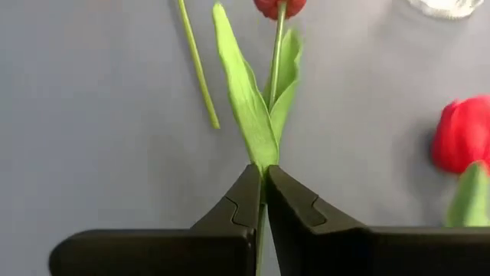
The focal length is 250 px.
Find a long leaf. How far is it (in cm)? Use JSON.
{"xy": [250, 112], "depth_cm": 12.3}
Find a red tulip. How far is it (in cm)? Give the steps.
Position in the image: (462, 139)
Edge pixels: (460, 101), (460, 172)
Apparent size = 172 - 101 = 71 px
Real size ≈ 4.2 cm
Distance = focal length * real size / apparent size = 250 * 4.2 / 71 = 14.8 cm
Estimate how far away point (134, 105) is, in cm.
17.3
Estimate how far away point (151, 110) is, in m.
0.171
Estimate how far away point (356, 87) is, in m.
0.187
